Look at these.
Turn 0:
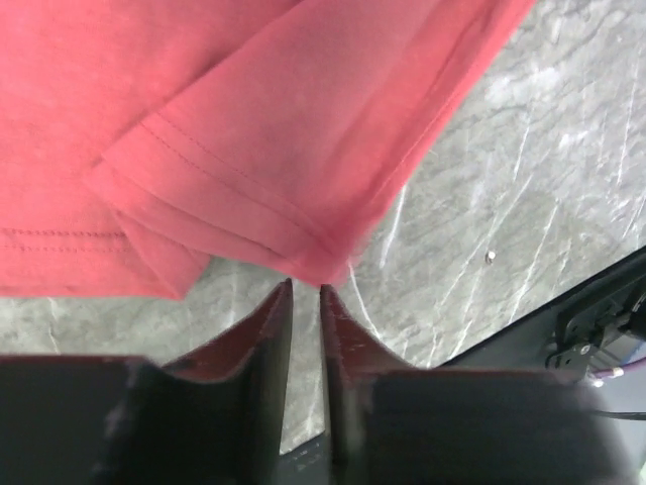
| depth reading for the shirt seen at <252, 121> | 13.5 cm |
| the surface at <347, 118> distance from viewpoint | 15.4 cm |
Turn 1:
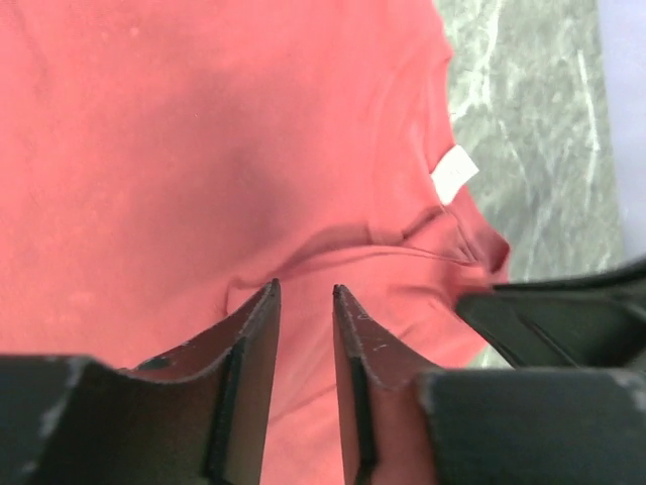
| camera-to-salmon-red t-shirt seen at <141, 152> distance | 17.6 cm |
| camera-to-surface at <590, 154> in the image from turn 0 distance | 24.6 cm |
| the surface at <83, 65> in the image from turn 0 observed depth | 12.1 cm |
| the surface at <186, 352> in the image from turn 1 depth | 8.2 cm |
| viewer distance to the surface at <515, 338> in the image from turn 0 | 30.2 cm |
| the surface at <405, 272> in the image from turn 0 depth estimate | 22.1 cm |
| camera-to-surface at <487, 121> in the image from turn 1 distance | 30.0 cm |
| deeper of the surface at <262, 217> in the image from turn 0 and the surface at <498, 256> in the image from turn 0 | The surface at <498, 256> in the image from turn 0 |
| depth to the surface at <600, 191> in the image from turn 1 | 41.2 cm |
